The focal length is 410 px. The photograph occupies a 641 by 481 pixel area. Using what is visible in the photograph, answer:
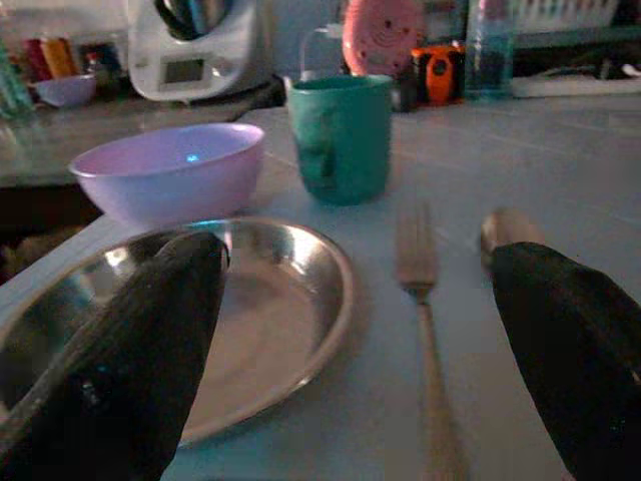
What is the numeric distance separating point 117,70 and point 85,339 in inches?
48.21

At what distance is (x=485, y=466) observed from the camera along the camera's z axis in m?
0.129

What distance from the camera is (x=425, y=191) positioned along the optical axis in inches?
13.32

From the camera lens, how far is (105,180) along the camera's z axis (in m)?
0.249

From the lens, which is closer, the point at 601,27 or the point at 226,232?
the point at 226,232

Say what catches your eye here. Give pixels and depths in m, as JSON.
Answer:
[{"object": "fork", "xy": [421, 302], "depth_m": 0.205}]

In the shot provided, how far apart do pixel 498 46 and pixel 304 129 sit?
1.493 ft

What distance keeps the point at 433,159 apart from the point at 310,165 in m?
0.160

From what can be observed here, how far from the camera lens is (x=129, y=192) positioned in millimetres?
251

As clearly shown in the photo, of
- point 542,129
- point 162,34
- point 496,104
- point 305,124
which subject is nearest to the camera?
point 305,124

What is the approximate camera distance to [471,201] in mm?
315

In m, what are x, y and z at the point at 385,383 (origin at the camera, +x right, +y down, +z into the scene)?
(0.025, 0.059, 0.163)

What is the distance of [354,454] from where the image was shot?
13.9 cm

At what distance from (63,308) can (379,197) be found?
0.228 m

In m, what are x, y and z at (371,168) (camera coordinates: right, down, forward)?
(0.036, -0.050, 0.306)

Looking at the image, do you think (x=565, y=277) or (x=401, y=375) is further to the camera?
(x=401, y=375)

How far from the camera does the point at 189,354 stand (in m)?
0.075

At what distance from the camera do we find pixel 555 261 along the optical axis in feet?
0.267
